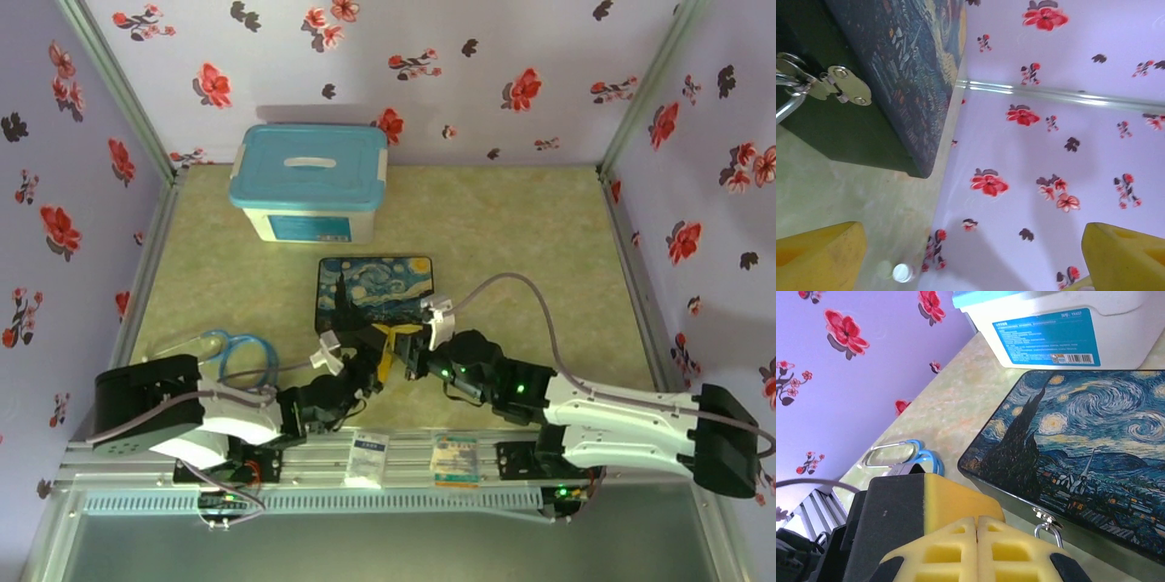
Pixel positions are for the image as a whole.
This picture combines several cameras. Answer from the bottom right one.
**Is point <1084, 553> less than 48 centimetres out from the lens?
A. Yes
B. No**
A.

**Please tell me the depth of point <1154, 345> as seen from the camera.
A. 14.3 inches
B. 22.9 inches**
A.

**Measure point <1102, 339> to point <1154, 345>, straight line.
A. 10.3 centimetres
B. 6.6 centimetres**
A.

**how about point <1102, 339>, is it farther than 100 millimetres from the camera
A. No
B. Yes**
B.

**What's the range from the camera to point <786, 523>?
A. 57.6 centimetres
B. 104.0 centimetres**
A.

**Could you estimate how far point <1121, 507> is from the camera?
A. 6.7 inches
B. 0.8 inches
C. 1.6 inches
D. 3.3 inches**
A.

